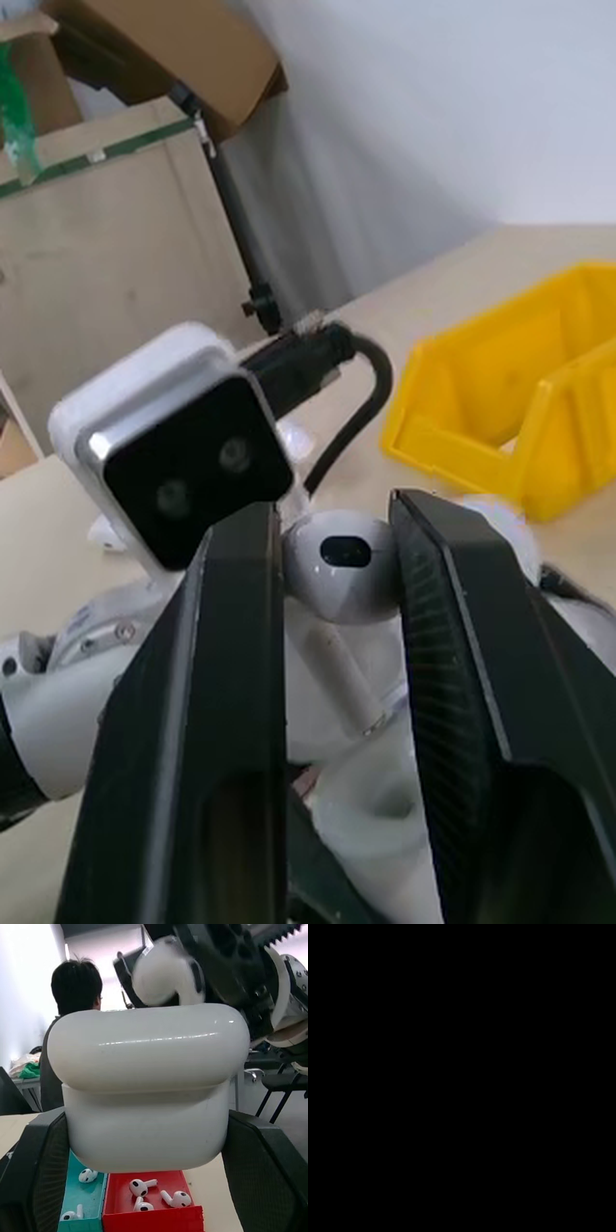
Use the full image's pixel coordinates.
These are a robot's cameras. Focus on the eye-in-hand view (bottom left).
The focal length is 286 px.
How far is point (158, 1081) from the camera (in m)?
0.077
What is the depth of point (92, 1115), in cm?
8.6
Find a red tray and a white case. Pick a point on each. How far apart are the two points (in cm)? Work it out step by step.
Red tray: pixel (154, 1222), depth ≈ 21.0 cm
White case: pixel (147, 1087), depth ≈ 7.9 cm
Offset in the image plane ≈ 9.7 cm
Depth offset = 21.0 - 7.9 = 13.1 cm
Straight-line distance = sqrt(offset in the image plane^2 + depth offset^2) = sqrt(9.7^2 + 13.1^2) = 16.3 cm
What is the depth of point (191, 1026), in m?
0.076
